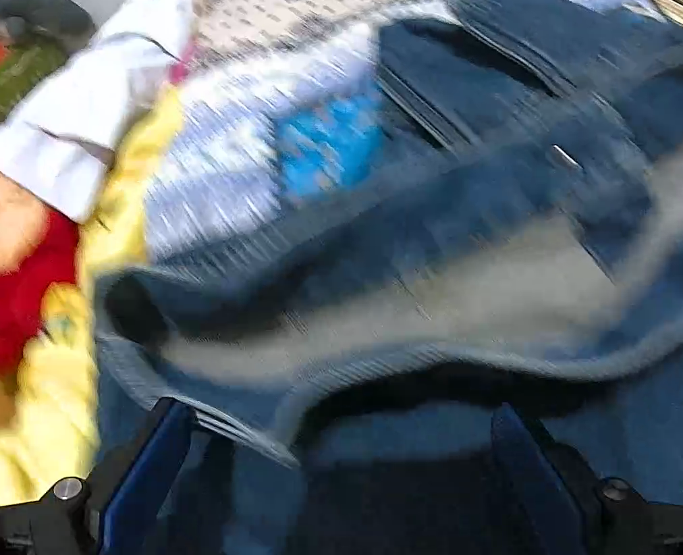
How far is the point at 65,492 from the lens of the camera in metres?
0.063

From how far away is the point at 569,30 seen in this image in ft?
0.524

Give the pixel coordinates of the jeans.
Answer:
[475,233]

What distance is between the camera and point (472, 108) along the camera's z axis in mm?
177

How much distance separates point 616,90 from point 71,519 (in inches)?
9.54

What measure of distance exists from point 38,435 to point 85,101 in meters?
0.350

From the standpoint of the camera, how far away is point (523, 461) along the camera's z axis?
0.086m

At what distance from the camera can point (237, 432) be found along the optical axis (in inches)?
4.63

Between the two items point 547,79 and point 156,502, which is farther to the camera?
point 547,79

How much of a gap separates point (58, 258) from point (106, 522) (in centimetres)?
32.2

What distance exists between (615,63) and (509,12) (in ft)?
0.197

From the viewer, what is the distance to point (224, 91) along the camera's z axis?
28.3 centimetres

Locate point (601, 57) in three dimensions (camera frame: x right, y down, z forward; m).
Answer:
(0.127, -0.109, 0.153)

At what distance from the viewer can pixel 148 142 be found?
293 millimetres

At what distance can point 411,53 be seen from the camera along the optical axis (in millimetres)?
184

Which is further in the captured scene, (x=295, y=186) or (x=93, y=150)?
(x=93, y=150)

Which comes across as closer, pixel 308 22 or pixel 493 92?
pixel 493 92

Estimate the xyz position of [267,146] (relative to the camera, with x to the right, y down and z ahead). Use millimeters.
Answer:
(-42, -75, 227)
